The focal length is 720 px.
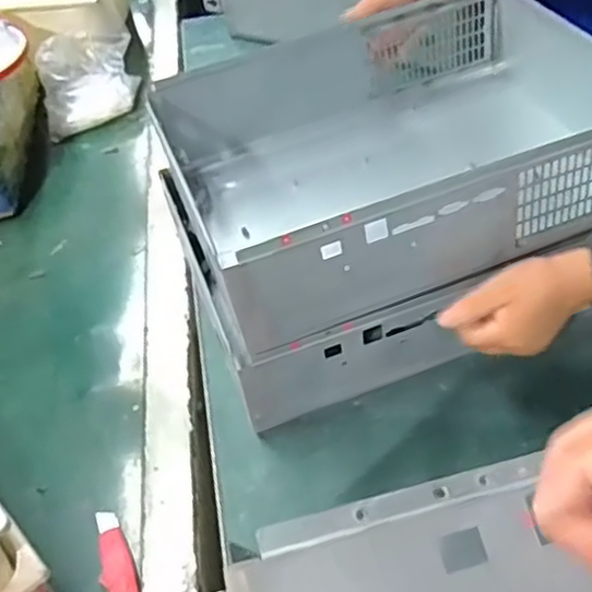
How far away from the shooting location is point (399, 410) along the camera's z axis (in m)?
0.69

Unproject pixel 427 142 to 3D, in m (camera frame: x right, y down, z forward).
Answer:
(0.148, -0.170, 0.803)

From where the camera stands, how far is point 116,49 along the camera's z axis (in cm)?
111.8

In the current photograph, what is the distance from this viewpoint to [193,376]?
0.76m

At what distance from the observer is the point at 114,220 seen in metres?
0.94

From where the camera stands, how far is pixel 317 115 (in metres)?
0.84

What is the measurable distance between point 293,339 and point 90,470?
24.9cm

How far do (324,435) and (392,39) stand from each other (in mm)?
511

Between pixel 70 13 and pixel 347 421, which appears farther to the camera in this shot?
pixel 70 13

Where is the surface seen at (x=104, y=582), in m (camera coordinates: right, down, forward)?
(-0.161, 0.243, 0.606)

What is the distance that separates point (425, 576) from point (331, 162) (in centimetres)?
61.1

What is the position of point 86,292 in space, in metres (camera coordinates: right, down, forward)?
(-0.242, -0.002, 0.864)

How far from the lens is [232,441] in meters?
0.69

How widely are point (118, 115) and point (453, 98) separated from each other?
0.52 m

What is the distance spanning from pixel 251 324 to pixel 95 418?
251 millimetres

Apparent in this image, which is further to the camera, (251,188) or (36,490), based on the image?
(251,188)

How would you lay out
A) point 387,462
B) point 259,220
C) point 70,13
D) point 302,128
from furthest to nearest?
point 70,13
point 302,128
point 259,220
point 387,462

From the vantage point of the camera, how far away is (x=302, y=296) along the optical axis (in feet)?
1.90

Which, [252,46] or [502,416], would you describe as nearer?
[502,416]

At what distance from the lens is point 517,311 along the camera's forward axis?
0.58 m

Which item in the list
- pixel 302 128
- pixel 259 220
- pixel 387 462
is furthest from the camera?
pixel 302 128

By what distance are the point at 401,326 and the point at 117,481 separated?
0.30 metres

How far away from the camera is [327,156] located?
0.82 m
